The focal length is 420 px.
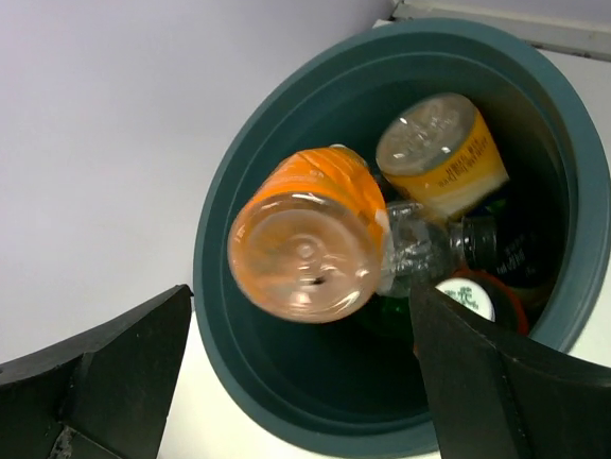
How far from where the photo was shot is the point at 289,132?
0.292 metres

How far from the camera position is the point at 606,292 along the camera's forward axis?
341mm

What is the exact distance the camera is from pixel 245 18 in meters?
0.502

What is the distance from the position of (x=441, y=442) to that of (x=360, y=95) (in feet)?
0.721

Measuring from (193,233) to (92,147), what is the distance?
7.21 inches

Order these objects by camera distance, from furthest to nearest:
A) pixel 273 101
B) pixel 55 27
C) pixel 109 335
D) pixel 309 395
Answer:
pixel 55 27 → pixel 273 101 → pixel 309 395 → pixel 109 335

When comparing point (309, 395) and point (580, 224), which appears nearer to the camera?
point (580, 224)

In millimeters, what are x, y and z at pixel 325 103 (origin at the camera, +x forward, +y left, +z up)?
(283, -13, 84)

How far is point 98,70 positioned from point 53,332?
341 mm

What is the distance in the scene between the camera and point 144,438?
0.109 m

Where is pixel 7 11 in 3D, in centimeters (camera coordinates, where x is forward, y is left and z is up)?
(37.8, 26.4, 19.3)

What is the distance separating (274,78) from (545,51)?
1.055 ft

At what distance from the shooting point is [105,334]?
0.325 ft

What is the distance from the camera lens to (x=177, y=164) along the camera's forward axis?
542 millimetres

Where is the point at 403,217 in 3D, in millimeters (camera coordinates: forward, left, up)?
(246, -58, 7)

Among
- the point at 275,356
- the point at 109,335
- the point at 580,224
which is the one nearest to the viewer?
the point at 109,335

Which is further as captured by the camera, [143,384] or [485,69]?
[485,69]

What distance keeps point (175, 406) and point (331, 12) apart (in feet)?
1.934

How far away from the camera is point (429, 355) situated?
0.408 feet

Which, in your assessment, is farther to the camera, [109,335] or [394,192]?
[394,192]

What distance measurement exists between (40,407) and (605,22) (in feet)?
1.743

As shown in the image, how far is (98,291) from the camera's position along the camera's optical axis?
1.844 feet

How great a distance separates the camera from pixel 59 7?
0.397m
